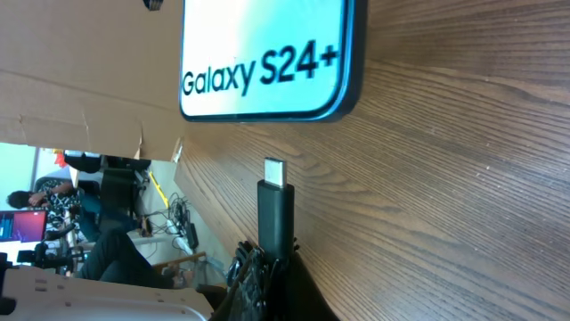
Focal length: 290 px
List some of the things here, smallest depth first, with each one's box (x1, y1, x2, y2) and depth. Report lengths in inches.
1. blue smartphone: [179, 0, 367, 122]; 3.2 in
2. cardboard box: [0, 0, 184, 160]; 26.5 in
3. black office chair: [33, 177, 101, 196]; 131.4 in

